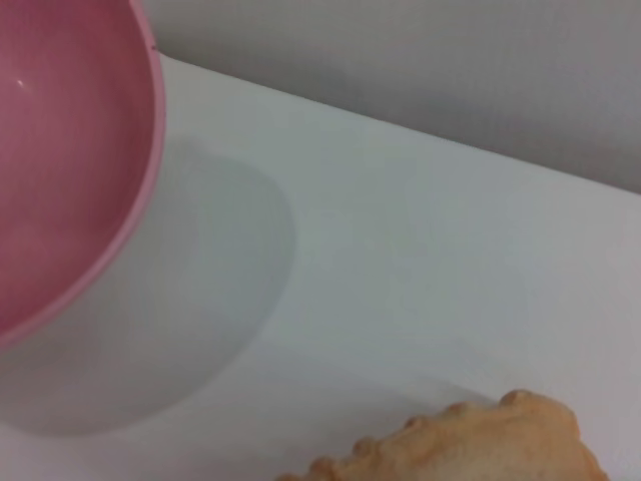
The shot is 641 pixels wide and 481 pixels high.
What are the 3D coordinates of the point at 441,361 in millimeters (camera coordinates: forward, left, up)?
(268, -50, -53)

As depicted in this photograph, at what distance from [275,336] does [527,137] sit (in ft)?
0.639

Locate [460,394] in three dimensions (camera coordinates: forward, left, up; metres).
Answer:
(0.258, -0.056, -0.065)

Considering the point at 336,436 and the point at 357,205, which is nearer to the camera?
the point at 336,436

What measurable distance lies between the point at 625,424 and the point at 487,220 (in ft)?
0.385

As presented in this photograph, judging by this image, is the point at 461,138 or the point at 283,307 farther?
the point at 461,138

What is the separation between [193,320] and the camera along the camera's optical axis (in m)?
0.280

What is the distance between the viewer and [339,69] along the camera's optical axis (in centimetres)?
37.5

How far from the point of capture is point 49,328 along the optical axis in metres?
0.276

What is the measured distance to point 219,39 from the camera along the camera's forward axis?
396 mm

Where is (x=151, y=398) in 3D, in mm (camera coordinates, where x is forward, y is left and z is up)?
(255, 73, -65)

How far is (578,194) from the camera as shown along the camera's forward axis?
335 millimetres

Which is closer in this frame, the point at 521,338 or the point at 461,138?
the point at 521,338

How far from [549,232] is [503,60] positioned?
0.095 metres

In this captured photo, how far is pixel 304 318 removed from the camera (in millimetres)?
281

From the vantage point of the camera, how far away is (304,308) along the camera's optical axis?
0.935 ft

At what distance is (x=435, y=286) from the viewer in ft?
0.966

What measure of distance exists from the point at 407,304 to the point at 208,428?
0.105 m

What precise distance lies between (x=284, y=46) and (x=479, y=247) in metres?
0.176

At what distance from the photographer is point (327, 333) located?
0.907ft

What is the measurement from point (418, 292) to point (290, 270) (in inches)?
2.48
